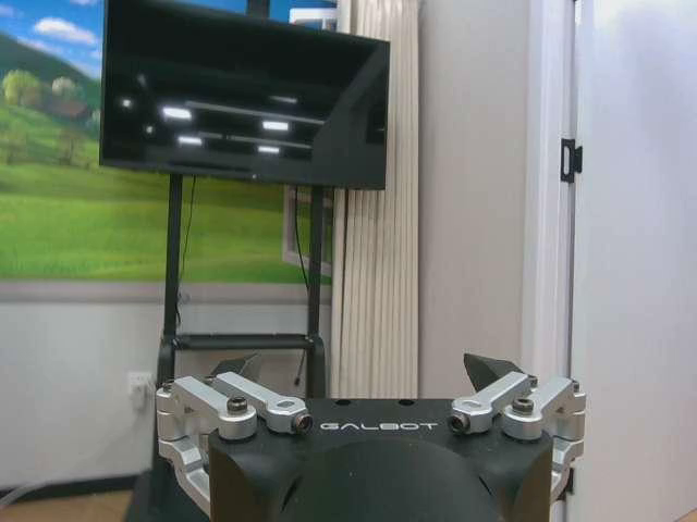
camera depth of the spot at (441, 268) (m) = 1.64
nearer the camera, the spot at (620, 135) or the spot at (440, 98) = spot at (620, 135)
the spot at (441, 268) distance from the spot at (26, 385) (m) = 1.53
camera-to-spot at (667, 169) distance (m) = 1.40
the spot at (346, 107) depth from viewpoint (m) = 1.52
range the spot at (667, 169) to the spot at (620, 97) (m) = 0.32
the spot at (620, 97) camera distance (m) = 1.29
